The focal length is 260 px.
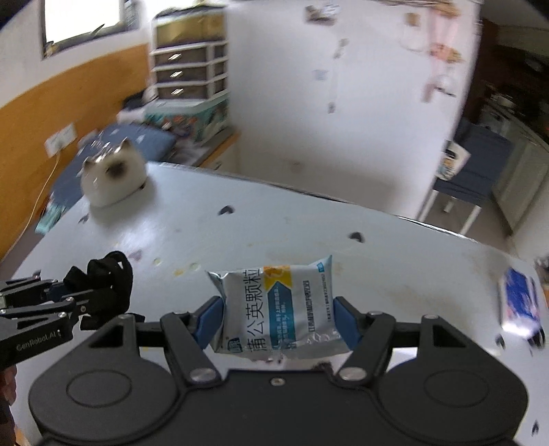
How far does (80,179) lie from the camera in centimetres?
75.6

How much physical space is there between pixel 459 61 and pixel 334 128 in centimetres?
72.8

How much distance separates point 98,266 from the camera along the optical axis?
18.1cm

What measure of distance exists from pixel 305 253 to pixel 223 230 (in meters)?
0.16

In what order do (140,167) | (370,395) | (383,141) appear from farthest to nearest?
(383,141), (140,167), (370,395)

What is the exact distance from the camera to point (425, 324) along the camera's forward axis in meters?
0.08

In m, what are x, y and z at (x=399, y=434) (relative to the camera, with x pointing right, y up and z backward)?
(0.023, -0.038, -0.035)

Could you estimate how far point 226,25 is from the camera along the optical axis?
901 millimetres

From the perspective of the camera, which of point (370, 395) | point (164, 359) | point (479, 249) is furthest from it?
point (479, 249)

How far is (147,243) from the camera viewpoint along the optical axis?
1.414ft

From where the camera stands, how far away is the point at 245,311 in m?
0.13

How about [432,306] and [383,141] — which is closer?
[432,306]

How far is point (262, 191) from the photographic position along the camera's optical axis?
547 millimetres

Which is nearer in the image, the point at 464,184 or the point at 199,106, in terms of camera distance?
the point at 199,106

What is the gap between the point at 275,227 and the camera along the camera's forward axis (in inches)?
18.52

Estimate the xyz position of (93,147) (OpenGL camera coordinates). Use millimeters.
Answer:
(-823, 399, -844)

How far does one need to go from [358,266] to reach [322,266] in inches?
11.85

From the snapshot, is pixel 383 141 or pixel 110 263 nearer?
pixel 110 263

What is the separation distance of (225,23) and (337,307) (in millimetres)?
1360

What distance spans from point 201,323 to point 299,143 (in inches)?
51.48

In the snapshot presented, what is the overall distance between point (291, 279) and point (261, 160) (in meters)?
1.39

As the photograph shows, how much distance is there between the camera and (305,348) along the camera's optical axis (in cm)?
12.4

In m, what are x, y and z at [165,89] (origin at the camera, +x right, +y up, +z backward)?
(-0.568, 0.734, -1.010)
